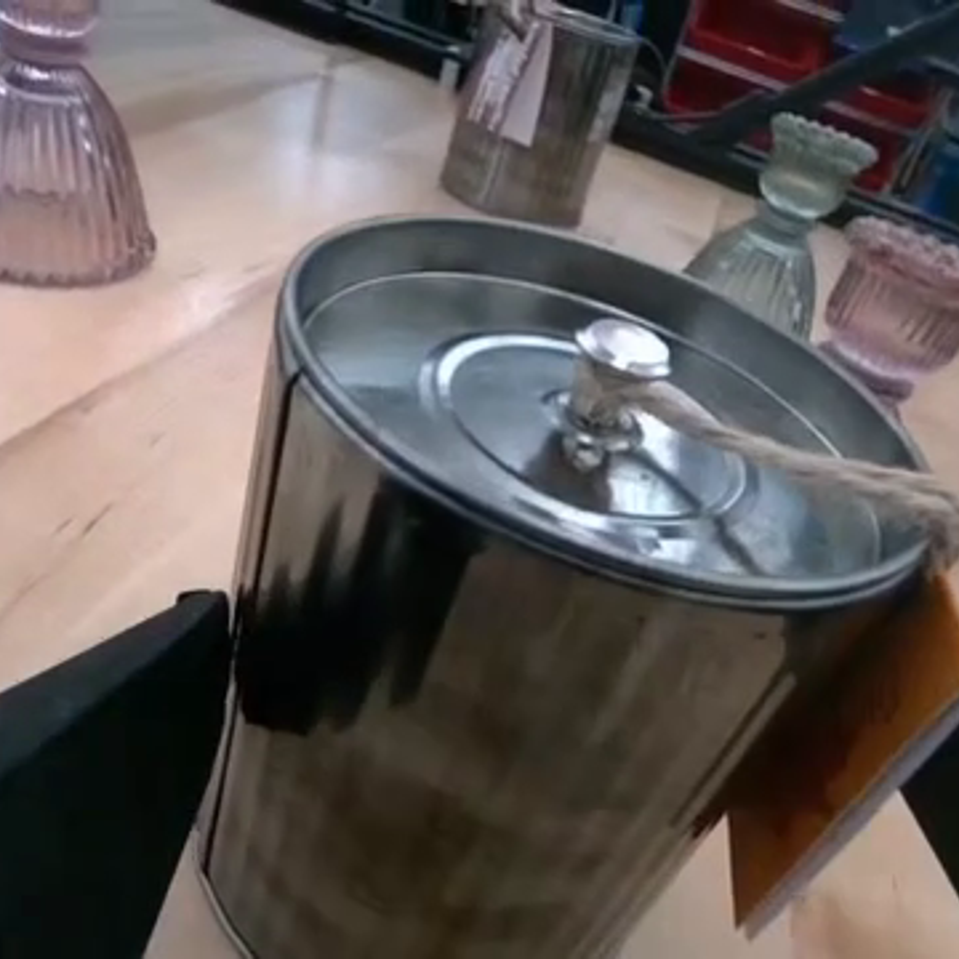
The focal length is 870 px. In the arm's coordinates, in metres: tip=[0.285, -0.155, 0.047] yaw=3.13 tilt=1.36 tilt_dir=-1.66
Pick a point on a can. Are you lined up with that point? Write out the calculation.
Can: at (539, 627)
Spot straight below the gripper: (553, 638)
Error right in the image ≈ -0.014 m
Error up in the image ≈ -0.028 m
Image right, in the arm's axes = (cos(yaw), sin(yaw)) = (cos(3.13), sin(3.13)) = (-1.000, 0.012)
Image up, in the arm's axes = (-sin(yaw), cos(yaw)) = (-0.012, -1.000)
Move = error right × image right + error up × image up = -0.014 × (-1.000, 0.012) + (-0.028) × (-0.012, -1.000) = (0.014, 0.028) m
Goal = tip + move = (0.285, -0.155) + (0.014, 0.028) = (0.299, -0.127) m
Distance to move = √(0.014² + 0.028²) = 0.031 m
Lined up (within 0.02 m)? 0.031 ≥ 0.02, so no
